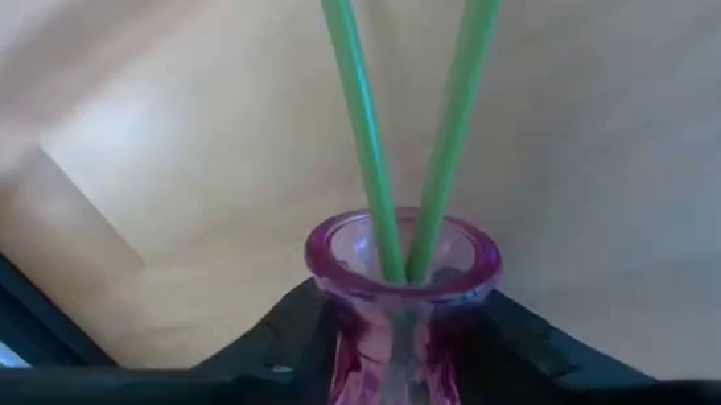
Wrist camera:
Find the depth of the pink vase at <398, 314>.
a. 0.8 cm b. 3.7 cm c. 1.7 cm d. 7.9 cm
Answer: d
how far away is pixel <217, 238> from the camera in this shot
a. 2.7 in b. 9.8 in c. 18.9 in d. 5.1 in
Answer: d
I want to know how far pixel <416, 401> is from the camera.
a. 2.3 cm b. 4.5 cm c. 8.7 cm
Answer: c
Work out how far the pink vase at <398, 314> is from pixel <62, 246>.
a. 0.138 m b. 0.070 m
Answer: a
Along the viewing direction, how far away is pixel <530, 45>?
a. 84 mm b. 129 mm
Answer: a
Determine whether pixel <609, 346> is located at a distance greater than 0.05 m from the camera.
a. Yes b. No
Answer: a
